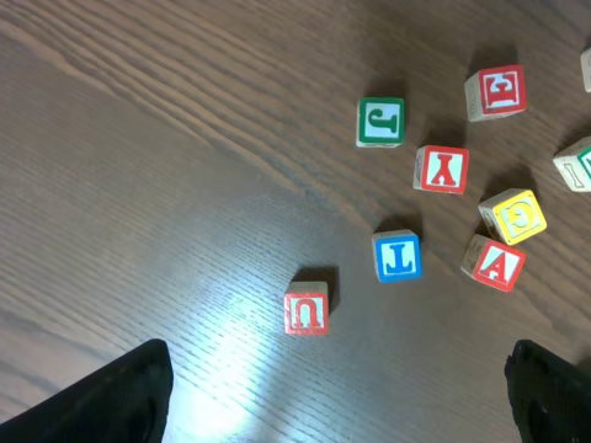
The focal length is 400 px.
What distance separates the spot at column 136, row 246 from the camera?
0.322 meters
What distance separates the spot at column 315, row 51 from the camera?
0.292 meters
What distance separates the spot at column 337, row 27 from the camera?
0.289 meters
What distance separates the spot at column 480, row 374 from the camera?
0.303 meters
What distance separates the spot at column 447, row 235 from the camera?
0.295 meters
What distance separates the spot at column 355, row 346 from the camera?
0.312 meters
